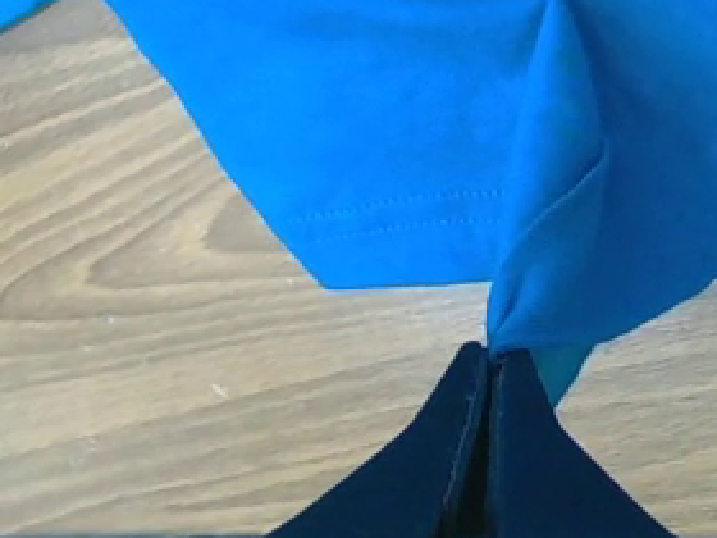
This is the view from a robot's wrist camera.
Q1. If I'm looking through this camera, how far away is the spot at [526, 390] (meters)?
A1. It's roughly 0.122 m from the lens.

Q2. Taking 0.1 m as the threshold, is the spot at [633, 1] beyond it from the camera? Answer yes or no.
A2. yes

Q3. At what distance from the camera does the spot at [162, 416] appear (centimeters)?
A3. Looks like 30.2 cm.

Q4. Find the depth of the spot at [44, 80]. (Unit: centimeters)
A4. Approximately 26.9 cm.

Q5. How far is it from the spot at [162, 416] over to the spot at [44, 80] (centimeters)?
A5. Just about 9.9 cm.

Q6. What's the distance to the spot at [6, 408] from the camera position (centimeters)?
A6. Looks like 33.5 cm.

